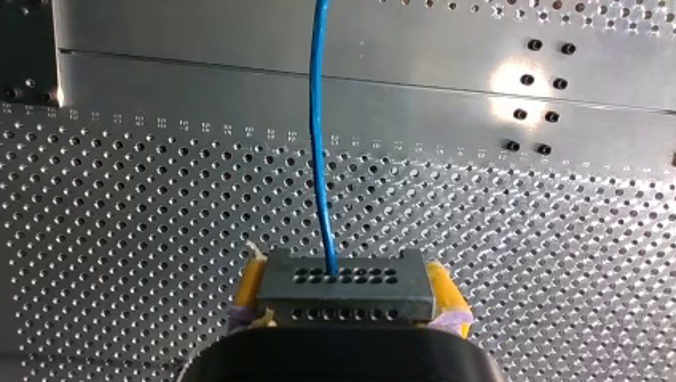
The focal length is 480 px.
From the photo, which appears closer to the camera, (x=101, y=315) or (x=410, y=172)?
(x=410, y=172)

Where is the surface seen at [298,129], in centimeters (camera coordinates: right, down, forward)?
(-3.8, -7.0, 44.8)

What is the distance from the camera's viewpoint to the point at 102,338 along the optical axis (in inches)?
20.30

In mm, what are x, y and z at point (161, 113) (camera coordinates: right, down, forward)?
(-164, -84, 442)

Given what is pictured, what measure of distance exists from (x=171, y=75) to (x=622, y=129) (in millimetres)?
418

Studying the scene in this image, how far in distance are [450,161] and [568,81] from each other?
125mm

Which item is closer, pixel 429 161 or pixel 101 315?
pixel 429 161

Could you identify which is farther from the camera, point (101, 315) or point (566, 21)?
point (101, 315)

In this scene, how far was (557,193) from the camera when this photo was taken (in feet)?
1.542

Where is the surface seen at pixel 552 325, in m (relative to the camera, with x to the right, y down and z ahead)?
(0.228, 0.130, 0.517)

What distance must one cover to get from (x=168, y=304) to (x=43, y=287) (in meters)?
0.127

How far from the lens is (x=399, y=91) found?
0.437 metres

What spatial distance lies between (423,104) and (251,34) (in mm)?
166

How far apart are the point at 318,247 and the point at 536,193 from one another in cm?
22.1

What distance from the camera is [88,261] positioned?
48.8 cm

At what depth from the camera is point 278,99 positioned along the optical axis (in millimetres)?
439

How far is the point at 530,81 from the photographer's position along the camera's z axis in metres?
0.433

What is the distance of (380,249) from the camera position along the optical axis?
19.22 inches

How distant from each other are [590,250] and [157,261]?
44.1 cm

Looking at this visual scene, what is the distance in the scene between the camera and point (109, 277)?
494 mm

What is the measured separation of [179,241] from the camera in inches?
18.97
